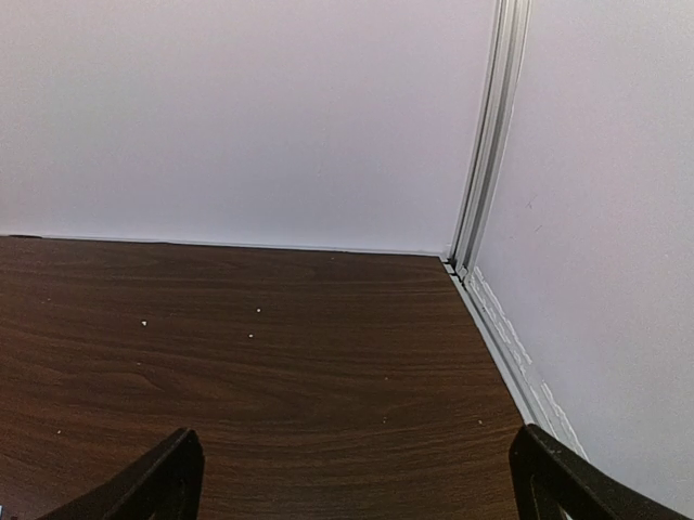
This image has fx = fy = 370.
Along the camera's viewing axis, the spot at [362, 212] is 19 inches out.
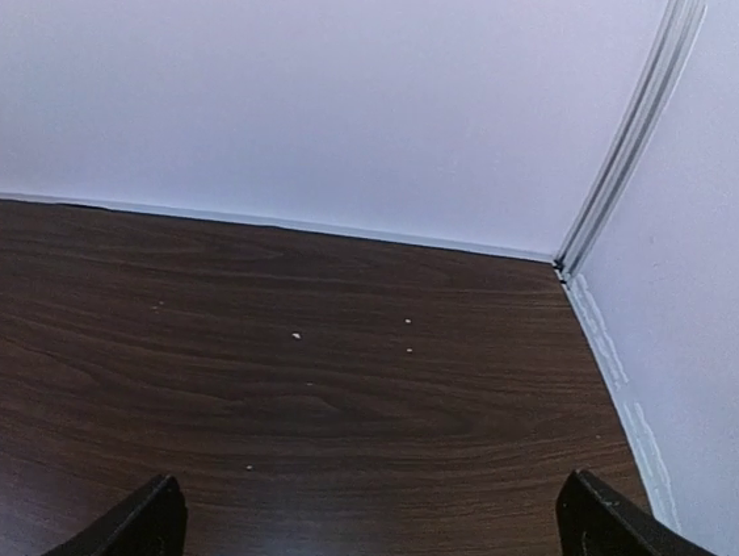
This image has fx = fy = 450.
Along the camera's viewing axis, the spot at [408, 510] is 12 inches out.
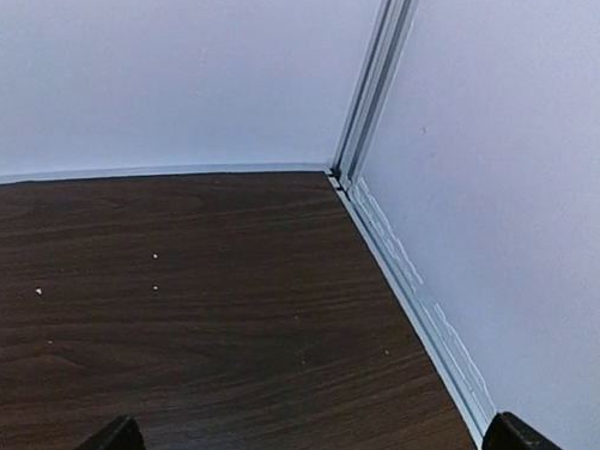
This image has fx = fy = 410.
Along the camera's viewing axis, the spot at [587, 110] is 9 inches out.
